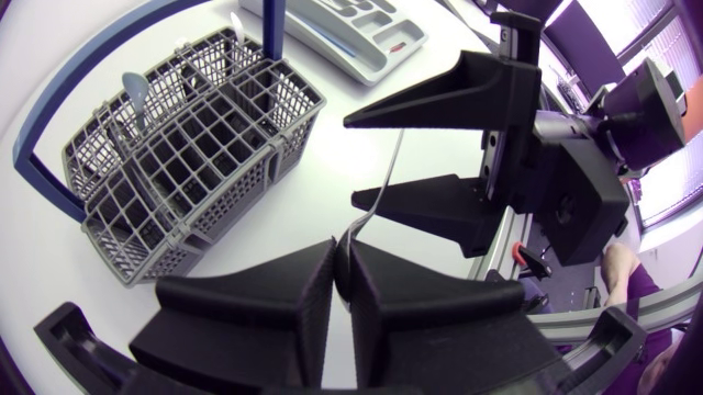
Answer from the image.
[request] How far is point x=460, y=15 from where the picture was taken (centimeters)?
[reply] Somewhere near 74 centimeters.
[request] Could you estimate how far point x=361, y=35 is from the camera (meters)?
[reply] About 0.39 meters.
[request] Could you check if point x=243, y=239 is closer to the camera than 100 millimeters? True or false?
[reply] false
